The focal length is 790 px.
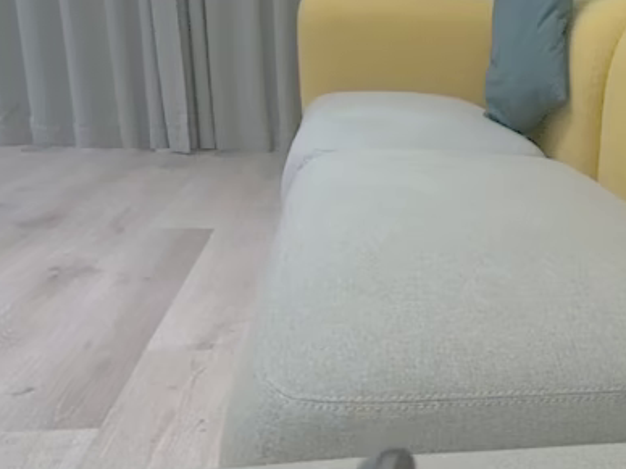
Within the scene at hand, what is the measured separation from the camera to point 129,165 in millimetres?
3382

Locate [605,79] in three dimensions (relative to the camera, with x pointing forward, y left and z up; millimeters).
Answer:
(1584, -576, 323)

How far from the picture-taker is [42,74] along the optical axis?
12.198 feet

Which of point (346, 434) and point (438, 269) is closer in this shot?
point (346, 434)

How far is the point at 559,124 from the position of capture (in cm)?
180.6

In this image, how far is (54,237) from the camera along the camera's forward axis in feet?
7.83

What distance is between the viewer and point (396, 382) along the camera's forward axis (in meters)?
0.60

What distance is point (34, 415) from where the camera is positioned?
134.1cm

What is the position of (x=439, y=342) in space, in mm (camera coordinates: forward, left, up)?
(636, -97, -84)

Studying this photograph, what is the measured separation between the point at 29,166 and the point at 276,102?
98.7 centimetres

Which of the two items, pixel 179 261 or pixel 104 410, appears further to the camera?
pixel 179 261

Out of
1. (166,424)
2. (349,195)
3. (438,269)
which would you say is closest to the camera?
(438,269)

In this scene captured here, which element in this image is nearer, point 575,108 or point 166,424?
point 166,424

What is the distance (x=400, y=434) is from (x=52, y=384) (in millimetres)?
997

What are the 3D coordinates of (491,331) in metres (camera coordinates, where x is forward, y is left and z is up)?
(0.649, -0.143, -0.076)

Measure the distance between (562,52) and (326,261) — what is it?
1115 millimetres

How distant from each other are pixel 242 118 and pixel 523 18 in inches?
79.48

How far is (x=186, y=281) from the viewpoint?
1993 mm

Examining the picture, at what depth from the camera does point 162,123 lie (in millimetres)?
3745

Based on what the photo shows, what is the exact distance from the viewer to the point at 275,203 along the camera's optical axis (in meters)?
2.79

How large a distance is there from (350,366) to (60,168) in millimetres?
2880

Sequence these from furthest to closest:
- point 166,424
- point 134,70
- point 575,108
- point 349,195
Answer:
point 134,70 > point 575,108 > point 166,424 > point 349,195

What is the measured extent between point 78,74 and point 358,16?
1.38 m
